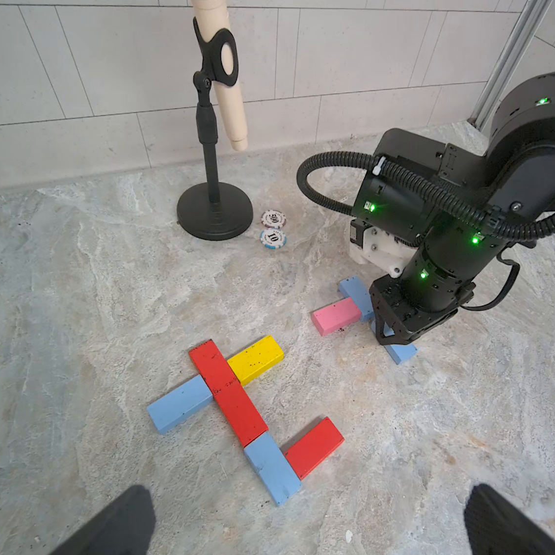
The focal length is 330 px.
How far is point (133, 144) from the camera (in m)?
0.550
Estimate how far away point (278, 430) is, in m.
0.353
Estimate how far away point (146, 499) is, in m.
0.093
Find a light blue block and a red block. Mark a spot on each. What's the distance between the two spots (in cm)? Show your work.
Light blue block: at (273, 469), depth ≈ 31.9 cm
Red block: at (319, 442), depth ≈ 33.9 cm
Offset across the image ≈ 4.8 cm
Depth offset = 33.9 - 31.9 = 2.0 cm
Distance = sqrt(offset across the image^2 + depth offset^2) = sqrt(4.8^2 + 2.0^2) = 5.2 cm
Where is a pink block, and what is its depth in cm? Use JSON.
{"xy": [332, 317], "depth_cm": 42.4}
